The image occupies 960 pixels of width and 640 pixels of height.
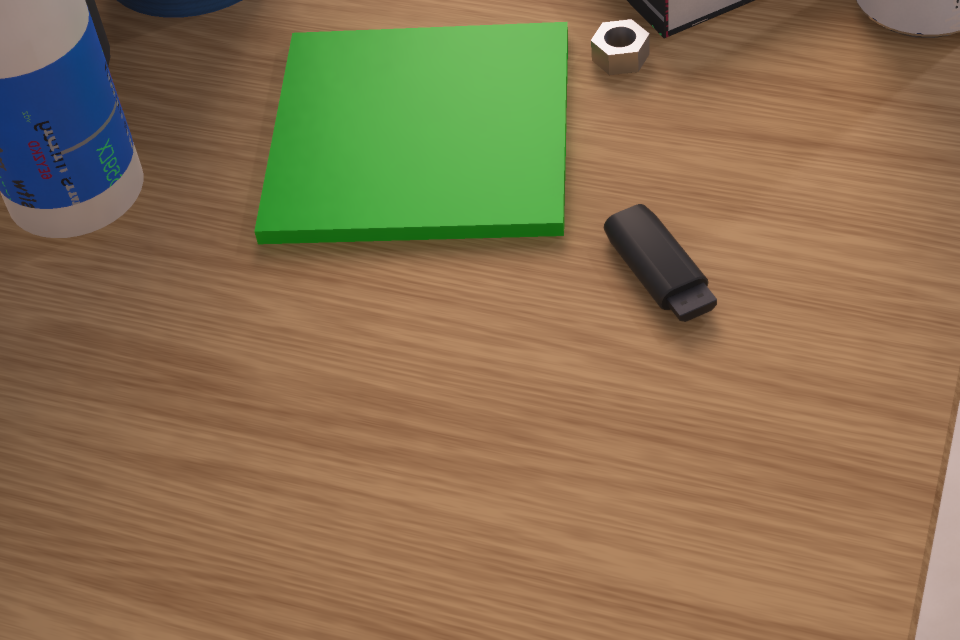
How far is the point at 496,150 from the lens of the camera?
589 mm

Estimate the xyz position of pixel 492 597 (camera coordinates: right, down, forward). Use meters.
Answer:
(0.004, 0.081, 0.475)

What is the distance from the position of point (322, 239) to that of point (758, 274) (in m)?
0.151

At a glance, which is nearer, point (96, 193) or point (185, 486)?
point (185, 486)

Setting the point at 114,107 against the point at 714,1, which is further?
the point at 714,1

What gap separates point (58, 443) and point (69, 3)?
5.63 inches

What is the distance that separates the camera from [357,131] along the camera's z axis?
23.71 inches

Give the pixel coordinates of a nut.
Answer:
[620,47]

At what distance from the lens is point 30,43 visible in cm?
52.6

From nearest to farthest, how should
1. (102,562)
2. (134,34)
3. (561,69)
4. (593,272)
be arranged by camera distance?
(102,562) < (593,272) < (561,69) < (134,34)

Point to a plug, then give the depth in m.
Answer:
(660, 262), 0.541 m

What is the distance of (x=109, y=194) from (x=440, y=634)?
0.215 meters

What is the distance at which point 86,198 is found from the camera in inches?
22.76

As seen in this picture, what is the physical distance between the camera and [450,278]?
0.559 m

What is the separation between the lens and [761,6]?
0.638 m

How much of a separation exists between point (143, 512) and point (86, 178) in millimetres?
132

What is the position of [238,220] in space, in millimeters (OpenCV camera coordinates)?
(-87, -36, 587)

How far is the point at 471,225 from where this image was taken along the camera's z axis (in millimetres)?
565

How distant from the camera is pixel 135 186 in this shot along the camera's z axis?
596 mm
